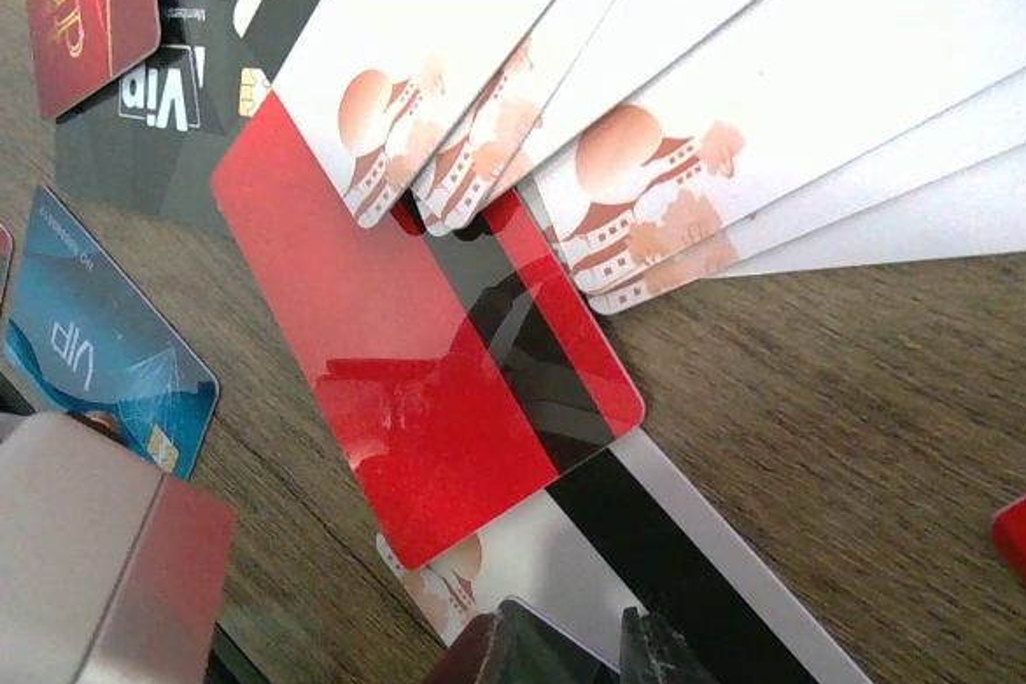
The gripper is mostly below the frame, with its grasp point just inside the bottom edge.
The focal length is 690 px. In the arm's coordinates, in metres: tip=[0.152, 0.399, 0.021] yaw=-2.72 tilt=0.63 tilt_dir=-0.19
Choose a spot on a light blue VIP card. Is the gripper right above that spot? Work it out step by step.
Light blue VIP card: at (97, 357)
Spot straight below the gripper: (593, 636)
Offset right in the picture ≈ -0.137 m
Offset up in the picture ≈ 0.041 m
Picture right, in the arm's axes = (cos(yaw), sin(yaw)) = (cos(-2.72), sin(-2.72)) = (-0.912, -0.409)
Picture up, in the arm's axes = (-sin(yaw), cos(yaw)) = (0.409, -0.912)
Move = offset right * picture right + offset up * picture up = -0.137 * (-0.912, -0.409) + 0.041 * (0.409, -0.912) = (0.142, 0.019) m
Goal = tip + move = (0.152, 0.399) + (0.142, 0.019) = (0.294, 0.418) m
Length of the move = sqrt(0.142^2 + 0.019^2) = 0.143 m
Lined up (within 0.02 m)? 0.143 >= 0.02, so no
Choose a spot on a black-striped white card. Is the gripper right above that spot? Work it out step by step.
Black-striped white card: at (753, 621)
Spot straight below the gripper: (593, 636)
Offset right in the picture ≈ 0.024 m
Offset up in the picture ≈ 0.008 m
Picture right, in the arm's axes = (cos(yaw), sin(yaw)) = (cos(-2.72), sin(-2.72)) = (-0.912, -0.409)
Picture up, in the arm's axes = (-sin(yaw), cos(yaw)) = (0.409, -0.912)
Move = offset right * picture right + offset up * picture up = 0.024 * (-0.912, -0.409) + 0.008 * (0.409, -0.912) = (-0.019, -0.017) m
Goal = tip + move = (0.152, 0.399) + (-0.019, -0.017) = (0.133, 0.382) m
Length of the move = sqrt((-0.019)^2 + (-0.017)^2) = 0.025 m
Lined up (within 0.02 m)? 0.025 >= 0.02, so no
